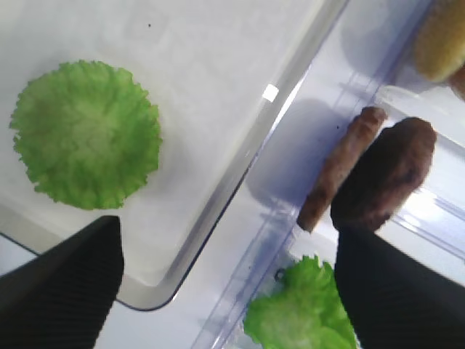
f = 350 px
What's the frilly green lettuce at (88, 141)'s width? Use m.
I'd say 0.112 m.

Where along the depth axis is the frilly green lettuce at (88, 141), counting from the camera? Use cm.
The depth is 27.5 cm.

